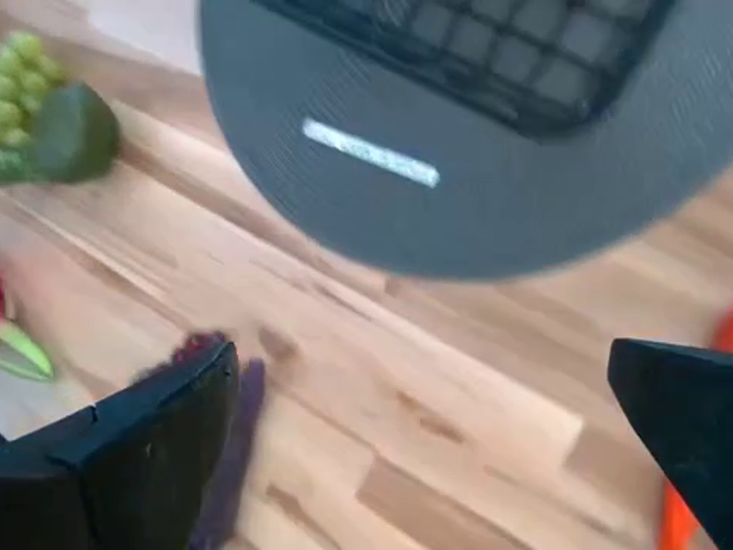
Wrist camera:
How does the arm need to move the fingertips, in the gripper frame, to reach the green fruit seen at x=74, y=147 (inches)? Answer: 9.5 in to the left, 0.6 in up and 11.2 in forward
